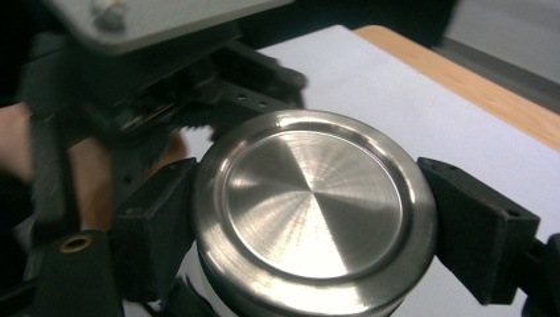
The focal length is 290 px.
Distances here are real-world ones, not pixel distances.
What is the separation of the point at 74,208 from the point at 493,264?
4.60 inches

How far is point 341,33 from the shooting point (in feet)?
1.709

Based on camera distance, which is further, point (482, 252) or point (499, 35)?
point (499, 35)

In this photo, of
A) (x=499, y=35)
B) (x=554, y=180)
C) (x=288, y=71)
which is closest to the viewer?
(x=288, y=71)

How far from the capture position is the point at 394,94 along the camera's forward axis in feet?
1.309

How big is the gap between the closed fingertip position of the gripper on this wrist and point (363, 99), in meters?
0.313

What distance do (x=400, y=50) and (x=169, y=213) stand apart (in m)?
0.542

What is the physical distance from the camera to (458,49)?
1707 mm

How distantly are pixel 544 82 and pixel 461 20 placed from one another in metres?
0.558

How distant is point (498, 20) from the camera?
60.24 inches

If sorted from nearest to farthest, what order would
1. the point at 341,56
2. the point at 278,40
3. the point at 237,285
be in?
the point at 237,285
the point at 341,56
the point at 278,40

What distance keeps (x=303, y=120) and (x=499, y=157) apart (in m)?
0.324

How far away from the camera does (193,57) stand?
3.44 inches

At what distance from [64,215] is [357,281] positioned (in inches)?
3.23

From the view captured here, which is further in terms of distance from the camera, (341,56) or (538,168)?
(341,56)

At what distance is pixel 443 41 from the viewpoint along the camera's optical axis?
177.0 cm

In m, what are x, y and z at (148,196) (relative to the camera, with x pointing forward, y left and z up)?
(0.069, 0.031, -0.009)

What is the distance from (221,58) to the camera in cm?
12.7

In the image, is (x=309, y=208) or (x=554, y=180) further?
(x=554, y=180)

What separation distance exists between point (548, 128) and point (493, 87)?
9.7 cm

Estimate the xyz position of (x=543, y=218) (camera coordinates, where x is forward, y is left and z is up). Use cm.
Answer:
(26.5, -24.5, -5.6)

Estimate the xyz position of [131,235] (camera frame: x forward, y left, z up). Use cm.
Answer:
(6.1, 3.2, -1.7)

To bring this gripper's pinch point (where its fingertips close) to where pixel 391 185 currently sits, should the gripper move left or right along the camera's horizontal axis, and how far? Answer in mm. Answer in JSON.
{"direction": "right", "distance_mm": 24}

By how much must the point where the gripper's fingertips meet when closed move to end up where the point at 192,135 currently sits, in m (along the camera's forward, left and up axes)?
(0.251, 0.119, 0.035)

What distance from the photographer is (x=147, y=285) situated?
0.210 feet

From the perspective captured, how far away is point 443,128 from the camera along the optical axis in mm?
350

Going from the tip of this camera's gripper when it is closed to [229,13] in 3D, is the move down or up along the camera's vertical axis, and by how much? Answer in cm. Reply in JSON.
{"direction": "up", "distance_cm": 4.5}
